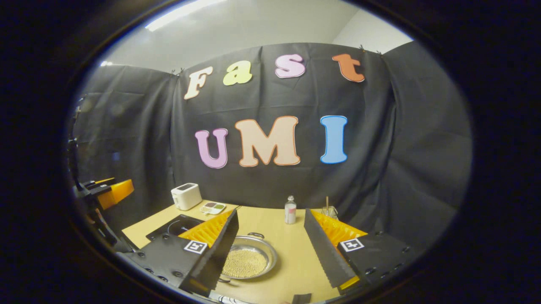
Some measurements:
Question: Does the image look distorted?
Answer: Yes, it has strong fisheye distortion with a dark border around the round view.

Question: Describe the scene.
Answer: A fisheye view shows a light wooden table with a metal pan, a small bottle and a white toaster-like appliance on it. Black curtains hang behind the table, with colourful letters spelling "Fast UMI". Black and orange gripper fingers with square markers reach in from the bottom of the view.

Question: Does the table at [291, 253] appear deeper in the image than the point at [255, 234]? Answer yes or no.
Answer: no

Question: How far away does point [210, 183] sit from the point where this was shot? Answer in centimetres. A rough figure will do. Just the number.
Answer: 95

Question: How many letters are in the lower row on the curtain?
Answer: There are three letters in the lower row.

